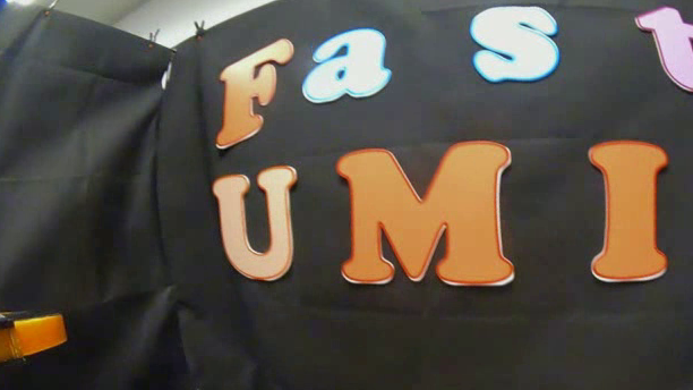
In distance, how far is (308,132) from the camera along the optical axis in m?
0.869

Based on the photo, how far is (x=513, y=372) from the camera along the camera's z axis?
23.19 inches

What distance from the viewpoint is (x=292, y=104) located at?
0.903 m

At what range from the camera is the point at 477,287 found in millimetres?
649

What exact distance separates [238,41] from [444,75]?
697 millimetres

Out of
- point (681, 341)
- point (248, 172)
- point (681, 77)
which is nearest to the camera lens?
point (681, 341)

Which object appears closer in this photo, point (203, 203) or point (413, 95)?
point (413, 95)

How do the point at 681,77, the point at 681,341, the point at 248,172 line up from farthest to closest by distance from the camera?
the point at 248,172 > the point at 681,77 > the point at 681,341

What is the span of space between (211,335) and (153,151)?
26.82 inches

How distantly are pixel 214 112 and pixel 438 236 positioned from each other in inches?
30.70

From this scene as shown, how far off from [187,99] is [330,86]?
0.516 m

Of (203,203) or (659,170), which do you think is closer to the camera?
(659,170)

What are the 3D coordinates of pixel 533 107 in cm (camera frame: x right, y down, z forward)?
(35.9, -21.3, 64.3)

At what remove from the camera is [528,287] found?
0.603 m

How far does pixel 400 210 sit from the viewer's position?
2.417 feet

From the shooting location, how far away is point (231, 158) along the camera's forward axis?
0.981 metres

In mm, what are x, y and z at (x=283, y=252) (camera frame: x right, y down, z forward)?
(-156, 151, 868)

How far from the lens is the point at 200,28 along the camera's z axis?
112.3 centimetres

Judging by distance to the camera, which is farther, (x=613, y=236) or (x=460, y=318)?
(x=460, y=318)

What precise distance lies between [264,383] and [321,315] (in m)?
0.339

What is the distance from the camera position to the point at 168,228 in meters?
1.077

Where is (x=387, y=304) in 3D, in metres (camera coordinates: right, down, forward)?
(0.081, 0.259, 0.732)

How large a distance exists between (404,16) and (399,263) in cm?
67.3
